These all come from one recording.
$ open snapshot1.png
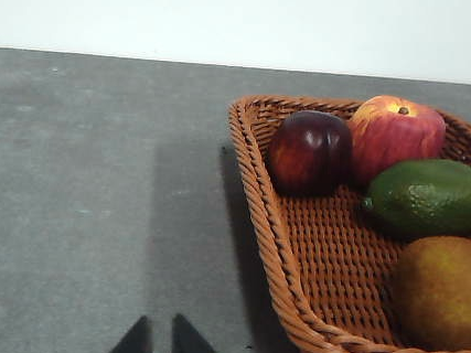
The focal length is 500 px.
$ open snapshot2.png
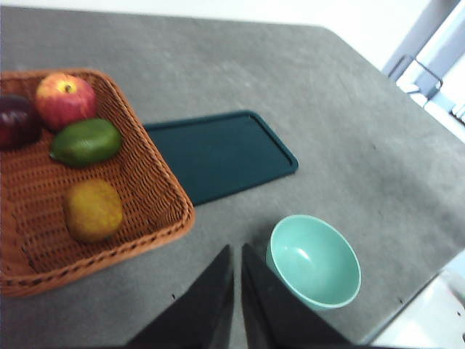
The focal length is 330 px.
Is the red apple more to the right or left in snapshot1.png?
right
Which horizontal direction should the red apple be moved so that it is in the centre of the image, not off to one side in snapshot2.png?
right
